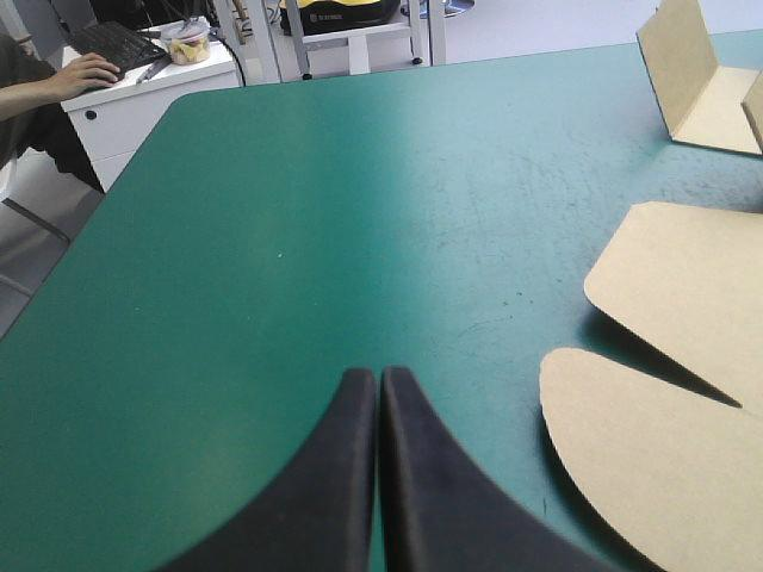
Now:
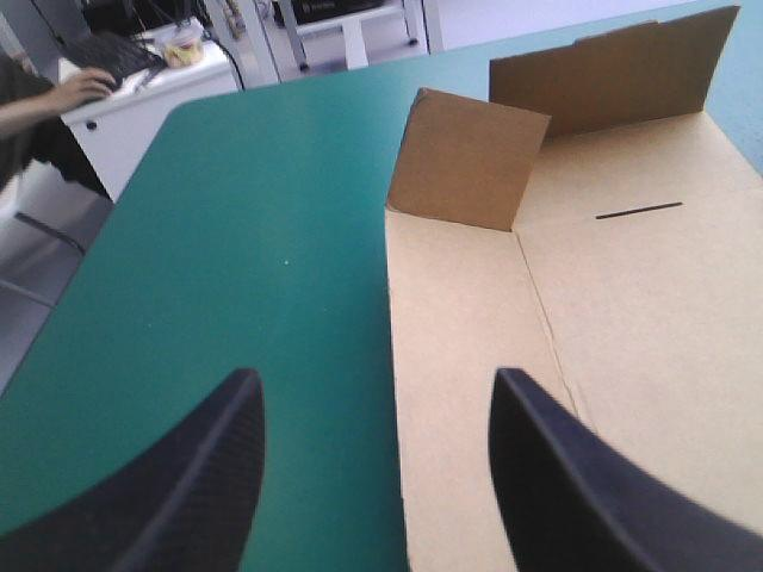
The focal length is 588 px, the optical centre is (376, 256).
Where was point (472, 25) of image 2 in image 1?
[476, 47]
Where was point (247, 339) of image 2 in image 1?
[234, 328]
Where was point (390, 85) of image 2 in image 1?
[394, 92]
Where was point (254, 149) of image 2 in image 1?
[254, 144]
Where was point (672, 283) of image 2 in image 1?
[662, 300]
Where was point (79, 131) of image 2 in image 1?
[77, 120]
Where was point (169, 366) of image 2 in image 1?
[153, 350]
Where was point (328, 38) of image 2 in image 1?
[332, 50]
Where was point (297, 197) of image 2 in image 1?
[294, 193]
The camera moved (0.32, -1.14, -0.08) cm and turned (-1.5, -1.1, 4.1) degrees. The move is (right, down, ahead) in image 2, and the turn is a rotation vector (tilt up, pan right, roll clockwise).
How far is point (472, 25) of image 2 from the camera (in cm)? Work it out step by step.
Same point in image 1: (476, 47)
Lens distortion: small
Corrected for the turn = (476, 47) rotated by (1.5, 1.1, -4.1) degrees = (473, 22)
Disparity in y = 22 - 25 = -3 px, too small to triangulate
Estimated depth ≈ 226.3 cm
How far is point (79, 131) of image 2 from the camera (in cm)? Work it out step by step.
Same point in image 1: (77, 120)
Lens distortion: small
Corrected for the turn = (77, 120) rotated by (1.5, 1.1, -4.1) degrees = (80, 126)
Disparity in y = 126 - 131 = -5 px, too small to triangulate
Estimated depth ≈ 131.7 cm
